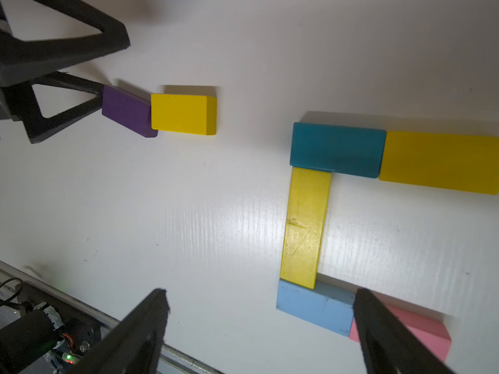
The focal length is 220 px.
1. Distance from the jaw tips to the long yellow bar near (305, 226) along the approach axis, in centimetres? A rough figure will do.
I'd say 7 cm.
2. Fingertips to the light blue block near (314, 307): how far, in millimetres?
Something like 101 mm.
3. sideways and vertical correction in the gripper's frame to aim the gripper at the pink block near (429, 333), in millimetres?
To center the pink block near (429, 333) on the tool axis, the gripper moves 117 mm to the right and 67 mm down.
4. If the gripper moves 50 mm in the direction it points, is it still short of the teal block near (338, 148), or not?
Yep.
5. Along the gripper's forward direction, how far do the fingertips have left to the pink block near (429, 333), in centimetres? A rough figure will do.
About 3 cm, forward only.
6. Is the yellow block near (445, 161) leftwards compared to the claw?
Nope.
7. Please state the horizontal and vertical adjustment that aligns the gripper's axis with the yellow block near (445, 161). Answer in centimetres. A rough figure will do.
To line the gripper up with the yellow block near (445, 161) in its own frame, it should move 11 cm to the right and 4 cm up.
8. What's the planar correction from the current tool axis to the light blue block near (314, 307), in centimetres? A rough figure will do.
It's 4 cm to the right and 7 cm down in the gripper's frame.
